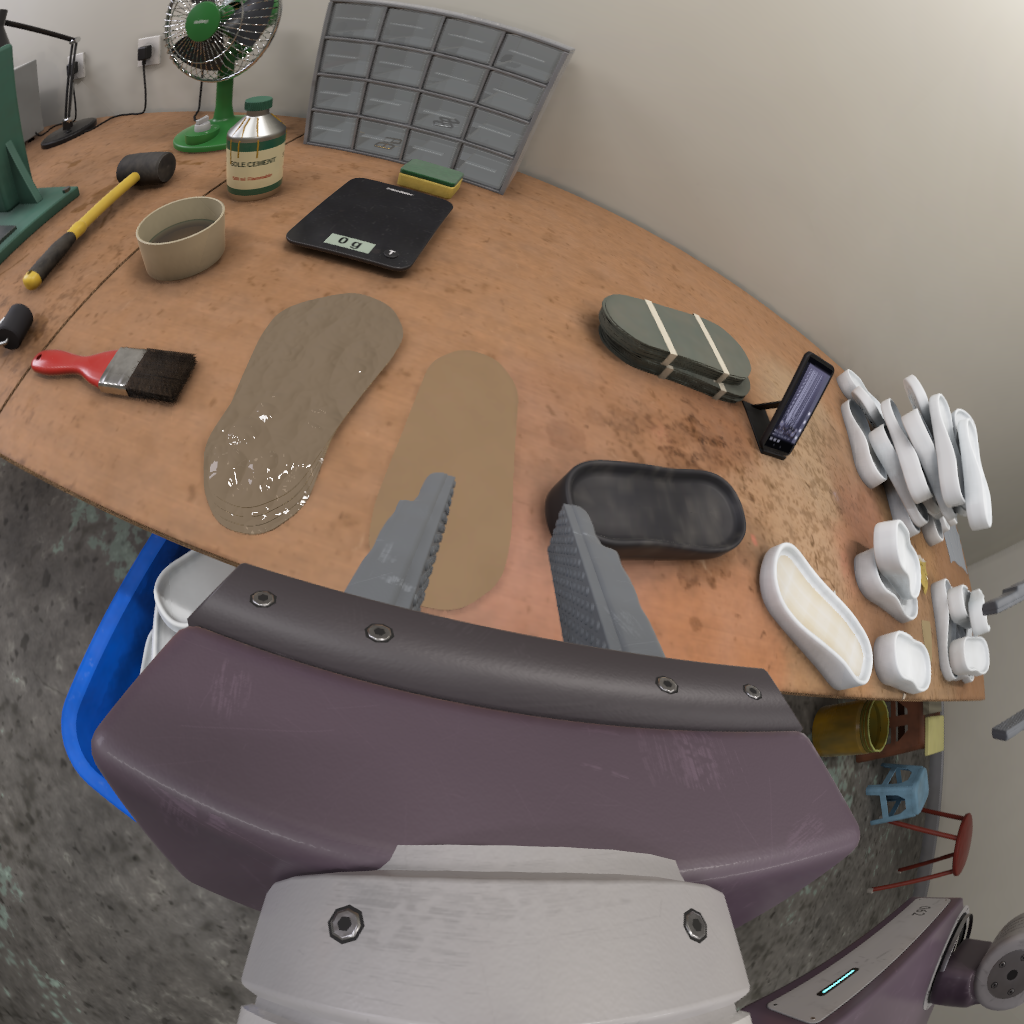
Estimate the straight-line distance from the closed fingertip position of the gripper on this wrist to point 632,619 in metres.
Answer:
0.088

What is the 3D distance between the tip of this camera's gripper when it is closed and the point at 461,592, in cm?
16.4

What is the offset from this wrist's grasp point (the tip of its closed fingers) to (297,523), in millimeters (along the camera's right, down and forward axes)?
(-161, 7, 125)

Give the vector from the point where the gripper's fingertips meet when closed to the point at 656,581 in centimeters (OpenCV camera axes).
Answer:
(14.4, 6.6, 22.1)

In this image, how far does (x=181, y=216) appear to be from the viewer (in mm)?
348

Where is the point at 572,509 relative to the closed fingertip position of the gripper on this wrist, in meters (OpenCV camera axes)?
(0.029, -0.002, -0.007)

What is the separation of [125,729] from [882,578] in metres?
0.834

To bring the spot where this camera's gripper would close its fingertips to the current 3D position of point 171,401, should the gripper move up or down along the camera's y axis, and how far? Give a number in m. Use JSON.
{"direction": "up", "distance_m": 0.100}

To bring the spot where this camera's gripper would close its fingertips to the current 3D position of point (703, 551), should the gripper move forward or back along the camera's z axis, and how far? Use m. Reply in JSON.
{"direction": "forward", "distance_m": 0.223}

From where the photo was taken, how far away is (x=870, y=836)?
44.21 inches

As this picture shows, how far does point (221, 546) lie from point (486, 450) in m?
0.241

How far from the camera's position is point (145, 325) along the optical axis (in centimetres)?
31.8

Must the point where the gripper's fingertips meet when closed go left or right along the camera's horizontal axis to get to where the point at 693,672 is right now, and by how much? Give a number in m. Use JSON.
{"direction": "right", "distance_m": 0.039}

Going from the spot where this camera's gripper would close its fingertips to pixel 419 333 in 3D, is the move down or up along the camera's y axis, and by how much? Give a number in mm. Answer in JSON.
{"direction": "up", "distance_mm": 190}

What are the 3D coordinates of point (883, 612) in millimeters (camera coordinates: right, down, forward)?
(649, 176, 561)

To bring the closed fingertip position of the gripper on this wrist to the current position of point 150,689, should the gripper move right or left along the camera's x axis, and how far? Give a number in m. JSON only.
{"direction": "left", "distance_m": 0.042}

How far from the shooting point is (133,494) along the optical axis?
26.4cm

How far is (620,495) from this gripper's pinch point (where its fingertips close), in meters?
0.230

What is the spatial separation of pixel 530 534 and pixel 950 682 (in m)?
1.121

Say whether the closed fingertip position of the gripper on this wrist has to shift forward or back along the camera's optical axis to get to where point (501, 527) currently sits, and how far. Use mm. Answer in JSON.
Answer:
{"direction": "forward", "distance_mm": 184}
